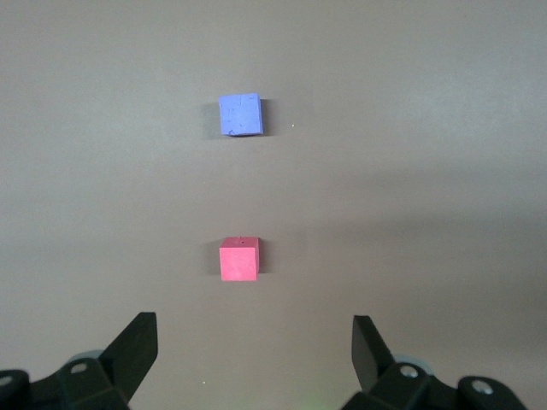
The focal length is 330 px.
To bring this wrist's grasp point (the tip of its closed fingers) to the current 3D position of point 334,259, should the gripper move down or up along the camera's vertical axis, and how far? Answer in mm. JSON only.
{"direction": "down", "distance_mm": 30}

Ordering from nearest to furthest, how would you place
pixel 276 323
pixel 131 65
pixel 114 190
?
1. pixel 131 65
2. pixel 114 190
3. pixel 276 323

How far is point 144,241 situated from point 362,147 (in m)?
0.427

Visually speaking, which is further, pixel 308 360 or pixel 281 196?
pixel 308 360

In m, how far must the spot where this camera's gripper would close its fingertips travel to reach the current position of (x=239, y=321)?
0.500

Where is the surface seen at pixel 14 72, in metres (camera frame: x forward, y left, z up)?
(0.558, 0.443, 0.232)

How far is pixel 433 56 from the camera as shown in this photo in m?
0.535

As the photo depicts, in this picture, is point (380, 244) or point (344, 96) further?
point (380, 244)

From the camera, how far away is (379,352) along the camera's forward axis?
118 millimetres

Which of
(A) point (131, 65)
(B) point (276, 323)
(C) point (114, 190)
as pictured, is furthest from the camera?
(B) point (276, 323)

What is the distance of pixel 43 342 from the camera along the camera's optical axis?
0.657 m

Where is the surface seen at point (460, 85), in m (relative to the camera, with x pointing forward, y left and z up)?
(0.543, -0.304, 0.203)

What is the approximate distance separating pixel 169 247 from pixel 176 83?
0.951 ft

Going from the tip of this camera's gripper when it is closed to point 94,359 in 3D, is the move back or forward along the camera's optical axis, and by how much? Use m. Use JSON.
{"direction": "back", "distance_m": 0.055}

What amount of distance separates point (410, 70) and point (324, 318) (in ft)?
1.519

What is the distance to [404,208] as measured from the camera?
58.5cm

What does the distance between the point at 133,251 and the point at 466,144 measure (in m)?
0.622

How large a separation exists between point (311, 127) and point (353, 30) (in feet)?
0.548

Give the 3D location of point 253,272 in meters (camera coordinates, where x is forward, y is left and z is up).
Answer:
(0.555, 0.038, -0.106)

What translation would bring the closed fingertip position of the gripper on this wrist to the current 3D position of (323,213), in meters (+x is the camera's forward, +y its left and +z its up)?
(0.426, -0.094, 0.054)

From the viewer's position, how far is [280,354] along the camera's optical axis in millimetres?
647

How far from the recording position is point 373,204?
0.585 m

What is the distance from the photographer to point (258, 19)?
0.532 metres

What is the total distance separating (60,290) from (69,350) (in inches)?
5.07

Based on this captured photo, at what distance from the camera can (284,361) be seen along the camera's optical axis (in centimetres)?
65.0

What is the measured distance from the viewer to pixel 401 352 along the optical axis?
63.8 cm

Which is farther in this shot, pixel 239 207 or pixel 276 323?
pixel 276 323
